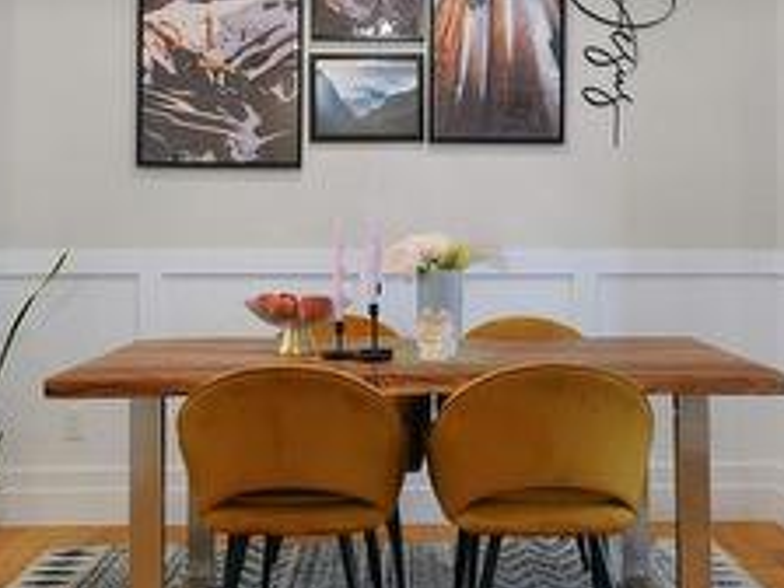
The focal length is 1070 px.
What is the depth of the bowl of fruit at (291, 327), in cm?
289.5
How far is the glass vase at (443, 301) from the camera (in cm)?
326.4
